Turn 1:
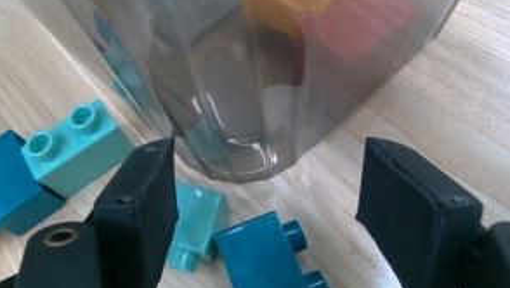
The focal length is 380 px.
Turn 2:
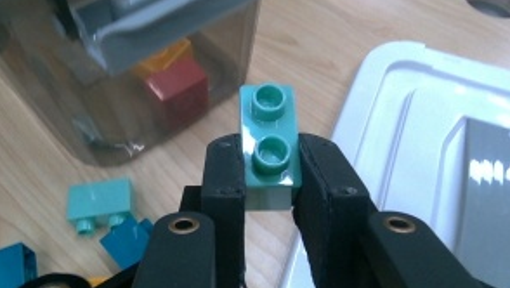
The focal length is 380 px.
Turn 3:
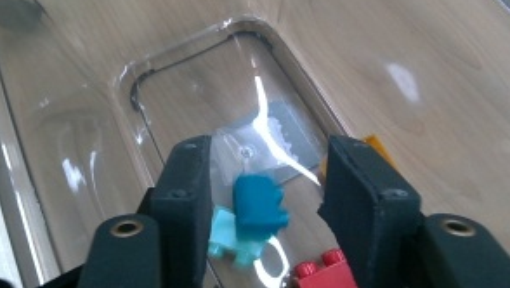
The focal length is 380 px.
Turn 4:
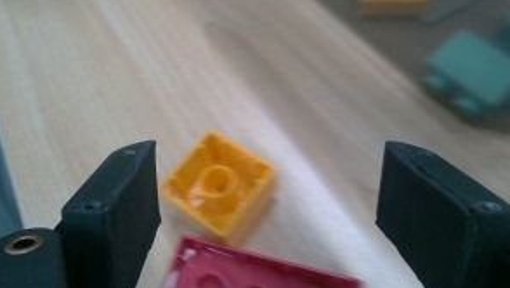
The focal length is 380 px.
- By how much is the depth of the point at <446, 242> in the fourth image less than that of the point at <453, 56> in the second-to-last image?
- 18.8 centimetres.
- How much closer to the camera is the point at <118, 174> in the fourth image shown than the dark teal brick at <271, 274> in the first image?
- 2.6 centimetres.
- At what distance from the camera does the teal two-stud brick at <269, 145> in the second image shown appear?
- 9.7 centimetres.
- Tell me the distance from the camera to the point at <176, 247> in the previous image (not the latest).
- 7.3 centimetres.
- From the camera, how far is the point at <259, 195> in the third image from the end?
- 9.6 centimetres.
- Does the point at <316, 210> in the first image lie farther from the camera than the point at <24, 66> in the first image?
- No.
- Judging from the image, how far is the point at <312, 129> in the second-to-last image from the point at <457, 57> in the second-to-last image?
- 11.5 centimetres.
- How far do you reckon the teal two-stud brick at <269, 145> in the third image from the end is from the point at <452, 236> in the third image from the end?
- 14.1 centimetres.
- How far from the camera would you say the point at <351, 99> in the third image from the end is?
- 24.0 centimetres.
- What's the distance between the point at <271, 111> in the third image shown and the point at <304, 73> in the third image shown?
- 3.7 centimetres.
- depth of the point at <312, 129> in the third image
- 24.1 centimetres.
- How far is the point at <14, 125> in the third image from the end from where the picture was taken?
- 23.1 centimetres.
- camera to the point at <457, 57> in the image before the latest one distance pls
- 26.2 centimetres.
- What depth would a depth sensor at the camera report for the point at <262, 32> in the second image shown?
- 29.0 centimetres.
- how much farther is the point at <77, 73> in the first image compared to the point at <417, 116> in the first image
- 2.4 centimetres.
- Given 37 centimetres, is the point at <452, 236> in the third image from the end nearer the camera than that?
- Yes.
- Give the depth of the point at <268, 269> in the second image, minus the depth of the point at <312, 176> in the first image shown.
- 5.5 centimetres.
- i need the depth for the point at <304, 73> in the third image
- 25.8 centimetres.
